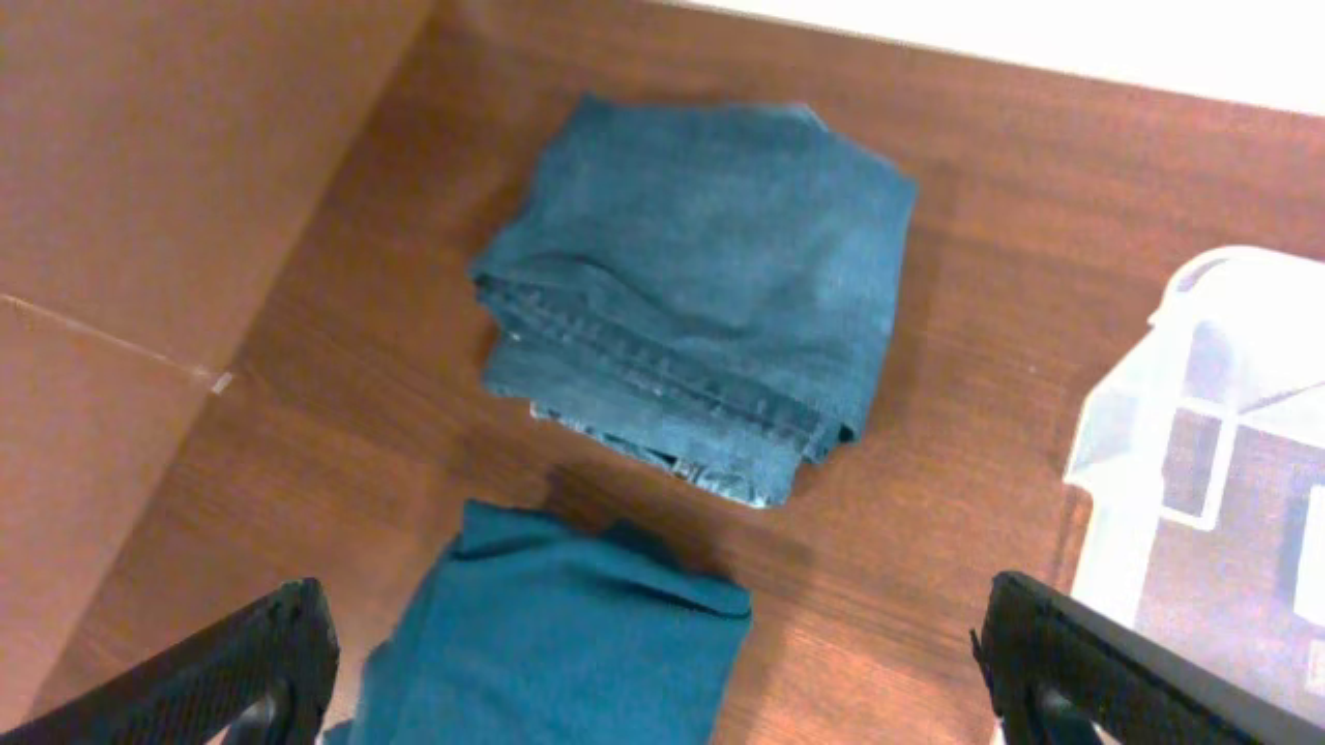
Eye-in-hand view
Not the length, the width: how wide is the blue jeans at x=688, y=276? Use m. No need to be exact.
0.25 metres
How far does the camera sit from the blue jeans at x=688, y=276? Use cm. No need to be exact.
42 centimetres
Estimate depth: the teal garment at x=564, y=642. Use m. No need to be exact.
0.37 metres
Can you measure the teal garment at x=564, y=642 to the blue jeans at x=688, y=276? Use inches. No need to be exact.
9 inches
